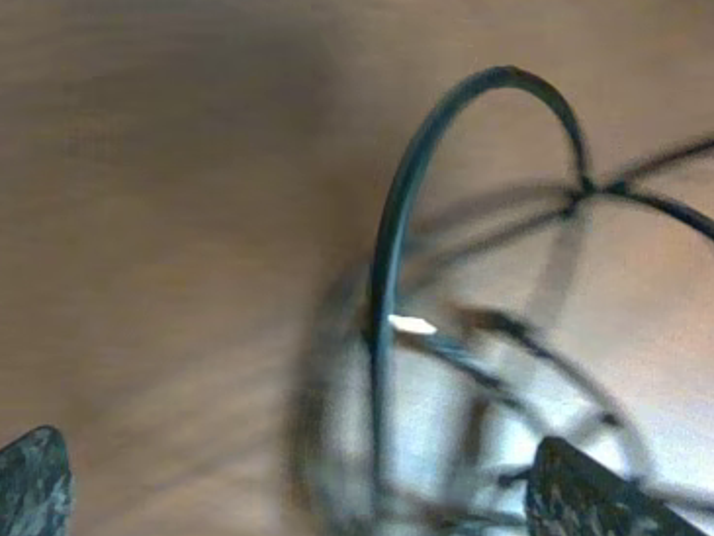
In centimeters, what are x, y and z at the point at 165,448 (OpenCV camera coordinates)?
(-7.1, 6.6, 23.1)

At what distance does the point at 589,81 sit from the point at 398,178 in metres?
0.188

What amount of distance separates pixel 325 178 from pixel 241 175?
4.2 cm

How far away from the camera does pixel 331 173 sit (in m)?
0.297

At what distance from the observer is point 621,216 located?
0.406m

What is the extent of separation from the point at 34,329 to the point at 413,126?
20.7cm

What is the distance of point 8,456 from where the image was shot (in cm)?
7.8

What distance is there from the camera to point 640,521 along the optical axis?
0.246 ft

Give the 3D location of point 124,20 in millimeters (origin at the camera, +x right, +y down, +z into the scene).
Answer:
(-99, -105, 258)

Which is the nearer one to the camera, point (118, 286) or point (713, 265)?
point (118, 286)

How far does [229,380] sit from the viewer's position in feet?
0.818

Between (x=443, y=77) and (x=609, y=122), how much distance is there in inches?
5.43

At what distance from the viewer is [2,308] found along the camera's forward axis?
0.211 metres

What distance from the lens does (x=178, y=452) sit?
23.3 cm

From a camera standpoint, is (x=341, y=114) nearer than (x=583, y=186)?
Yes

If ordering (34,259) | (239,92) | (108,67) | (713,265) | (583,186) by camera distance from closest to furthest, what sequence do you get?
1. (34,259)
2. (108,67)
3. (239,92)
4. (583,186)
5. (713,265)

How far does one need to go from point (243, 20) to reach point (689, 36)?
1.271 feet

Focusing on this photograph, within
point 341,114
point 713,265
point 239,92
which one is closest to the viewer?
point 239,92

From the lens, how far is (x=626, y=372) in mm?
376

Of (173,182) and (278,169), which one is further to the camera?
(278,169)

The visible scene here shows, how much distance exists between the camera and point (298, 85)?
0.298 meters

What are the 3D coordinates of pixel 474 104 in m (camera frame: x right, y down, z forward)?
(0.065, -0.092, 0.359)
